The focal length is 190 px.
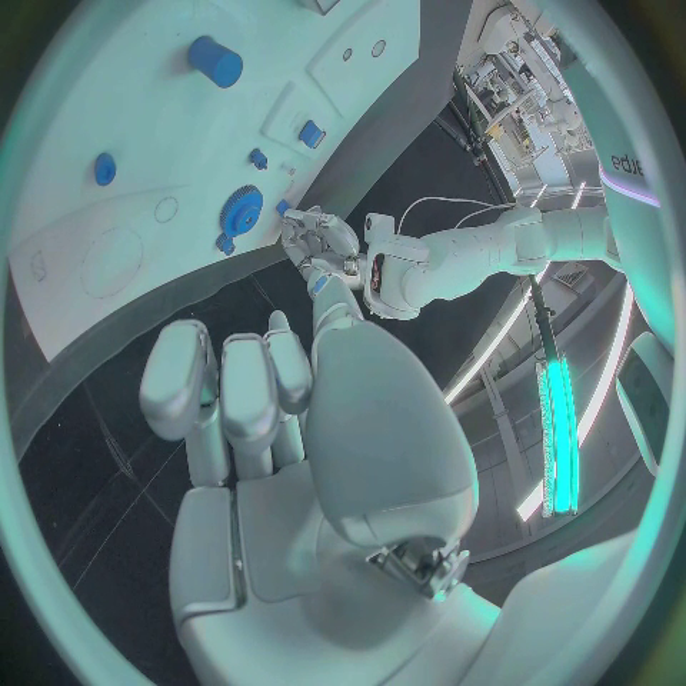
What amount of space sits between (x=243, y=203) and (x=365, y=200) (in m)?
0.614

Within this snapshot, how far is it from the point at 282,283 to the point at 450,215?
808 millimetres

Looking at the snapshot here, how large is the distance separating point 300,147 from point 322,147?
58mm

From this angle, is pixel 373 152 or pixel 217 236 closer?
pixel 217 236

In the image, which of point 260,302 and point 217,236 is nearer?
point 217,236

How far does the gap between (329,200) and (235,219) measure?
31.6 centimetres

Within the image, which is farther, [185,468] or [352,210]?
[352,210]

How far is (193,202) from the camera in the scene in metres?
0.139

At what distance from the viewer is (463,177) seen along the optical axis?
0.515m

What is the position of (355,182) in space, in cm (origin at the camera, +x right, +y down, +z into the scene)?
(5.4, -36.3, 47.1)

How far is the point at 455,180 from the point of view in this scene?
1.740 feet

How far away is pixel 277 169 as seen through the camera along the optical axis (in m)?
0.207

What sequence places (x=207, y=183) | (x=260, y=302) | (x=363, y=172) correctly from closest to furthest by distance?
(x=207, y=183), (x=363, y=172), (x=260, y=302)

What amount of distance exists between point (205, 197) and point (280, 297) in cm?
84.4

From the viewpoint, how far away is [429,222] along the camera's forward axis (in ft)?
2.060

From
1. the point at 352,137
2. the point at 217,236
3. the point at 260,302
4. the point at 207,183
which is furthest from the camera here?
the point at 260,302

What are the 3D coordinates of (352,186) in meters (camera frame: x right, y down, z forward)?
(0.046, -0.358, 0.482)

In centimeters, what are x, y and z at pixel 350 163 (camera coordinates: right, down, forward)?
(3.2, -31.7, 35.6)

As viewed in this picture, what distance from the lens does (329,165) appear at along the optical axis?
29.9 centimetres

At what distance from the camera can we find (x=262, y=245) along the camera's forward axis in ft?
1.117

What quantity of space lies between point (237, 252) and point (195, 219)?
133 mm

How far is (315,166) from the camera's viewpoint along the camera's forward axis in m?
0.268

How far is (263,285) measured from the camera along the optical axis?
969 millimetres
